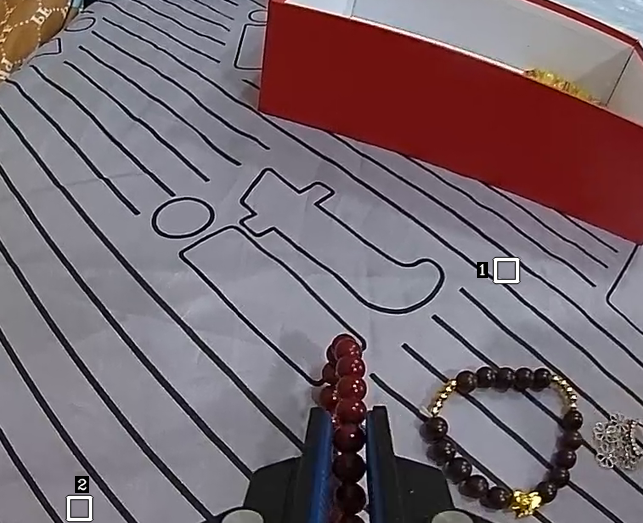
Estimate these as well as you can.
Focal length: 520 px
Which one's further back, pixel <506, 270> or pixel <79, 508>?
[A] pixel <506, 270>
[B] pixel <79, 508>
A

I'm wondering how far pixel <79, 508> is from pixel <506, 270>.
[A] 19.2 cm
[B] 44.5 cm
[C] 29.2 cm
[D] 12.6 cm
A

